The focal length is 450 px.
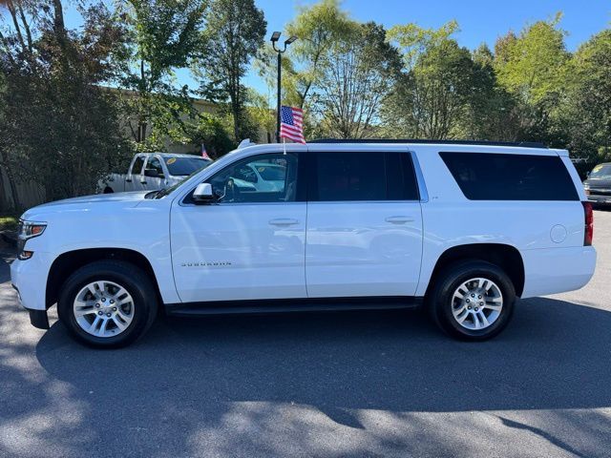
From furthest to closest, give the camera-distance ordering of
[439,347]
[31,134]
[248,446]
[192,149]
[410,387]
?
[192,149]
[31,134]
[439,347]
[410,387]
[248,446]

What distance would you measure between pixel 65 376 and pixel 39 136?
7.32 m

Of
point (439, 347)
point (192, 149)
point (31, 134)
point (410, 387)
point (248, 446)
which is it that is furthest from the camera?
point (192, 149)

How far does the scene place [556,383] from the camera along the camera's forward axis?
364 centimetres

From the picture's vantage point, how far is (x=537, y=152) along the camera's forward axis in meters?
4.52

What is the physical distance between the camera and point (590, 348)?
4.30 meters

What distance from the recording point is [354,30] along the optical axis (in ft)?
87.5

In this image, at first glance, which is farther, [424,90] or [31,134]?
[424,90]

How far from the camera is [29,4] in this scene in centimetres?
1029

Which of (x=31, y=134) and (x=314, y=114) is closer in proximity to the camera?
(x=31, y=134)

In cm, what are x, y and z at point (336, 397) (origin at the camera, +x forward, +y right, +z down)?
(339, 23, 127)

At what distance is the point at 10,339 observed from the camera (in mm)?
4402

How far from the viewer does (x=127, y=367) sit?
12.5 ft

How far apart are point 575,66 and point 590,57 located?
466 cm

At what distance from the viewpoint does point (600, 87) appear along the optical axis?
23875mm

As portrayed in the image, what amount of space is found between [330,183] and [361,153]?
0.44 m

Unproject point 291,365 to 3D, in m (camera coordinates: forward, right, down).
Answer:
(3.90, -0.12, 1.19)

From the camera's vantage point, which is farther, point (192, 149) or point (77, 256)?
point (192, 149)

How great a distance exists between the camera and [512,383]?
363cm

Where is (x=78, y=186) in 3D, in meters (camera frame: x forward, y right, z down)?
(10.07, -5.09, -0.95)

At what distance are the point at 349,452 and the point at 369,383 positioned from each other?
2.97 feet

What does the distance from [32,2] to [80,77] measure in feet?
8.06

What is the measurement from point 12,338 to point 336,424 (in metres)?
3.40
